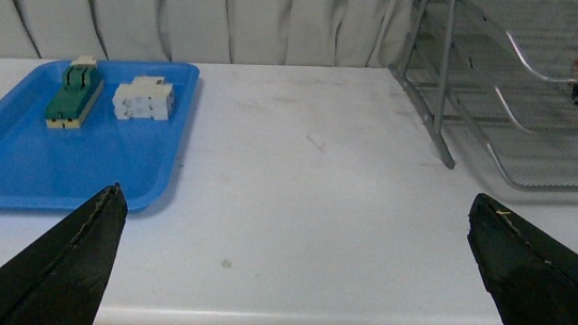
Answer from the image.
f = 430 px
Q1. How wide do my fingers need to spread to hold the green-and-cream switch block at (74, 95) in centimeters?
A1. 5.5

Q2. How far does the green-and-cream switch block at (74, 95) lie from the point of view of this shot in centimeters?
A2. 60.6

